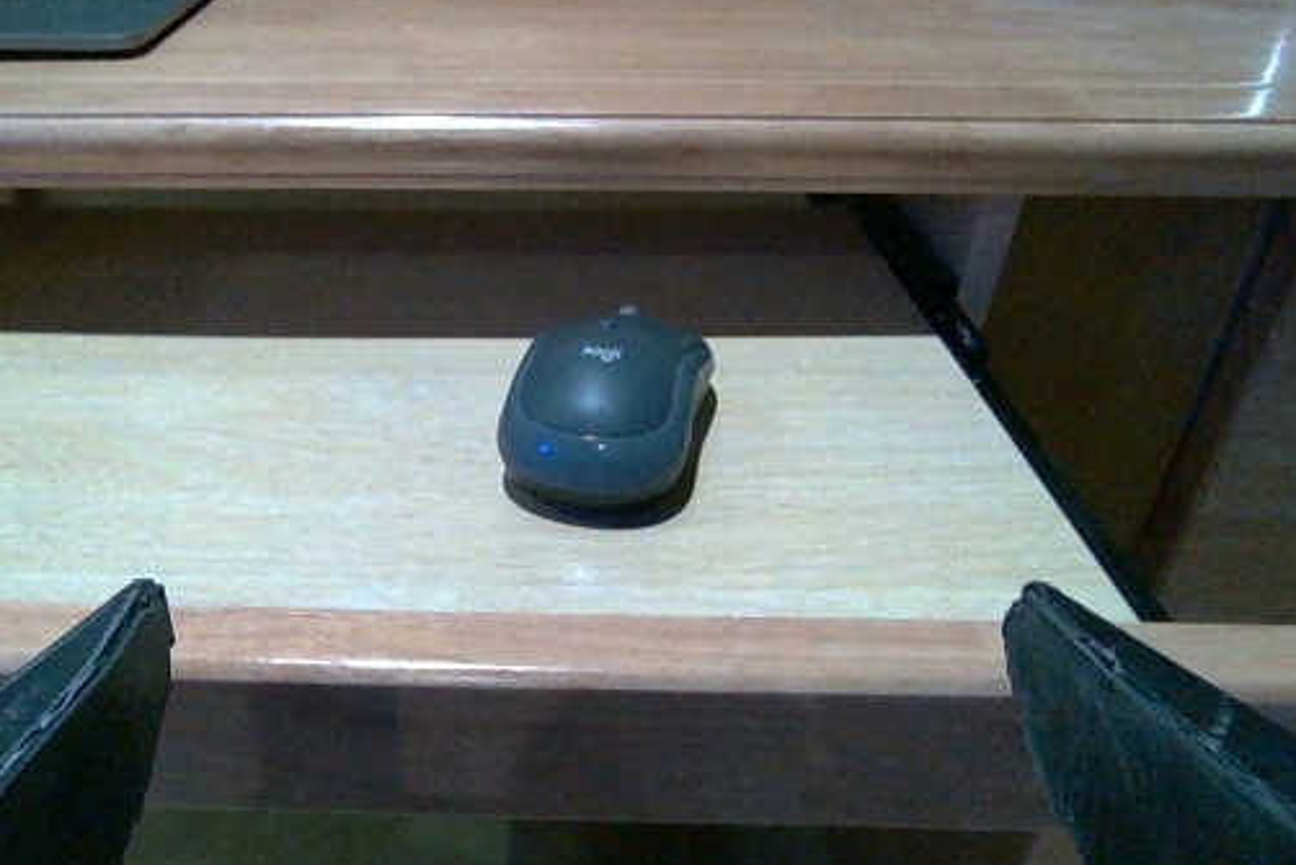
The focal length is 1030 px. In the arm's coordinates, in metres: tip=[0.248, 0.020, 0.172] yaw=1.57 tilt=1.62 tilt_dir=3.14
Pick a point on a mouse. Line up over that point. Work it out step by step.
Mouse: pixel (607, 393)
Spot straight below the gripper: below the image
Gap right in the image: about 0.021 m
Gap up in the image: about 0.172 m
Image right, in the arm's axes = (cos(yaw), sin(yaw)) = (cos(1.57), sin(1.57)) = (0.001, 1.000)
Image up, in the arm's axes = (-sin(yaw), cos(yaw)) = (-1.000, 0.001)
Move = gap right * image right + gap up * image up = 0.021 * (0.001, 1.000) + 0.172 * (-1.000, 0.001) = (-0.172, 0.021) m
New position = tip + move = (0.248, 0.020) + (-0.172, 0.021) = (0.076, 0.041) m
Length of the move = sqrt((-0.172)^2 + 0.021^2) = 0.173 m
Lined up before moving (within 0.02 m)? 0.173 >= 0.02, so no
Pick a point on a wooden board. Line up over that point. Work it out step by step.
Wooden board: pixel (373, 63)
Spot straight below the gripper: below the image
Gap right in the image: about -0.057 m
Gap up in the image: about 0.353 m
Image right, in the arm's axes = (cos(yaw), sin(yaw)) = (cos(1.57), sin(1.57)) = (0.001, 1.000)
Image up, in the arm's axes = (-sin(yaw), cos(yaw)) = (-1.000, 0.001)
Move = gap right * image right + gap up * image up = -0.057 * (0.001, 1.000) + 0.353 * (-1.000, 0.001) = (-0.353, -0.057) m
New position = tip + move = (0.248, 0.020) + (-0.353, -0.057) = (-0.105, -0.037) m
Length of the move = sqrt((-0.353)^2 + (-0.057)^2) = 0.358 m
Lined up before moving (within 0.02 m)? 0.358 >= 0.02, so no
